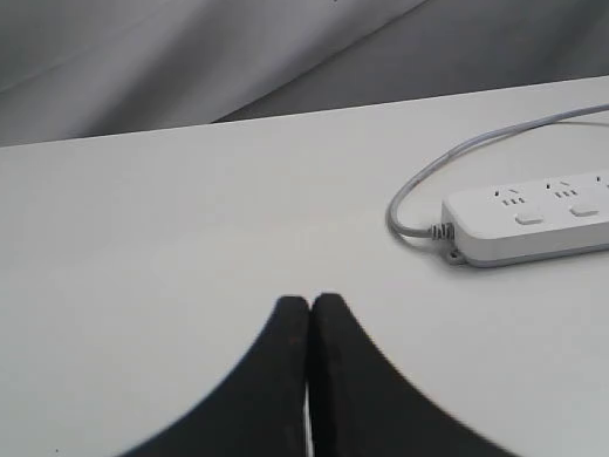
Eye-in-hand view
Quick one: the spot at (63, 96) or the spot at (607, 150), which is farther out from the camera? the spot at (63, 96)
The spot at (569, 414) — depth? 31.4 cm
Depth reading at the spot at (435, 307)? 39.0 cm
Depth-wise, the spot at (607, 72) or the spot at (205, 286): which comes first? the spot at (205, 286)
From the spot at (607, 150), how far is the spot at (63, 96)? 74.6 cm
how far away is the spot at (29, 319) from the camera in this shot 42.0 cm
Find the real distance, not the image one, between the spot at (29, 319) and the spot at (435, 307). 28.6 cm
